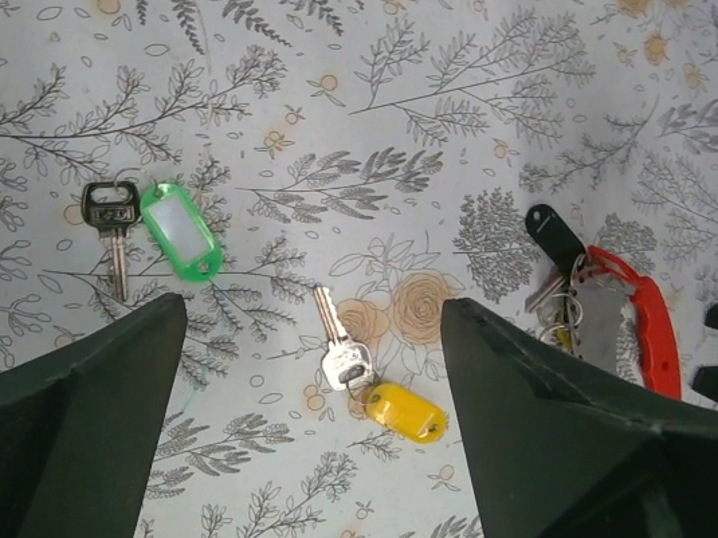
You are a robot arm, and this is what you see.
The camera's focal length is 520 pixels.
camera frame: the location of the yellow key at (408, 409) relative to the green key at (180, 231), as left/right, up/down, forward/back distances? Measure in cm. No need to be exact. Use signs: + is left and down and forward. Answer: -11, 9, 3
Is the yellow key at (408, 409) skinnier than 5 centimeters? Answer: Yes.
